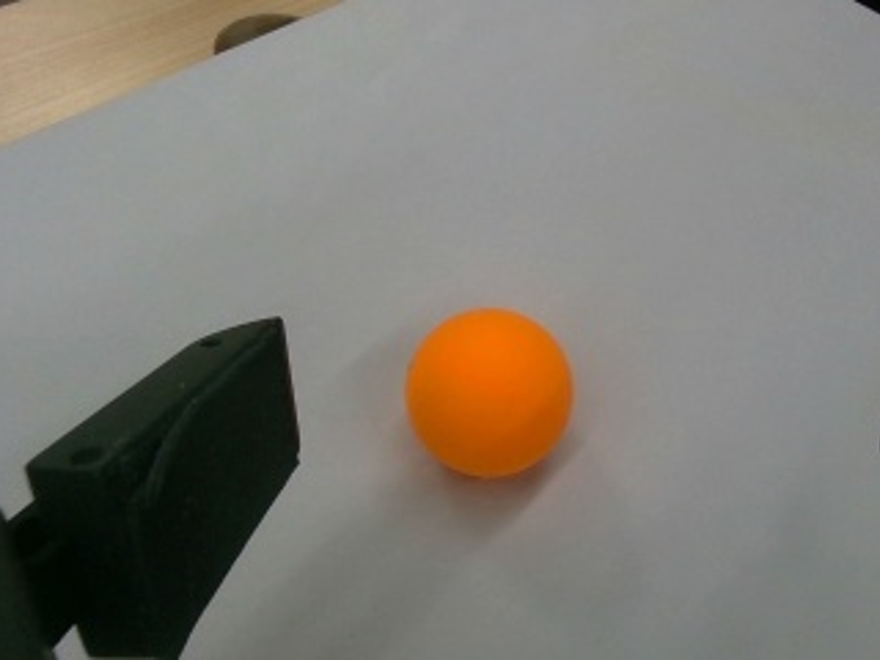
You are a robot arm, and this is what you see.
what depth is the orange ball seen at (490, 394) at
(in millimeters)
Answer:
133 mm
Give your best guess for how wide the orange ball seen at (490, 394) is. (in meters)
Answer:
0.039 m
